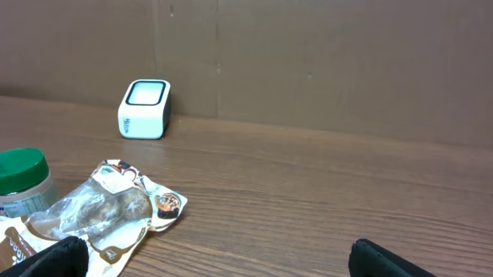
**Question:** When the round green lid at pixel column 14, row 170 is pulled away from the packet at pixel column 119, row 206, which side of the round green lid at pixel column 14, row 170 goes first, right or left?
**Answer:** left

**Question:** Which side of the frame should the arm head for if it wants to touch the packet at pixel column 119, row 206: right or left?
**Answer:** left

